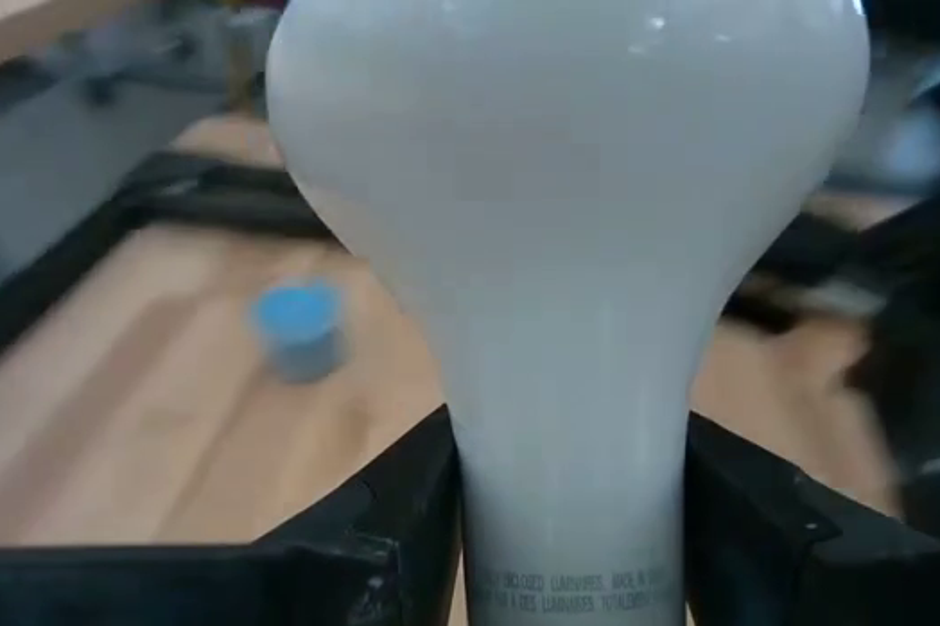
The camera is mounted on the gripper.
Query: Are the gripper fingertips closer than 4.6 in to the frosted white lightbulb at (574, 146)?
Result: yes
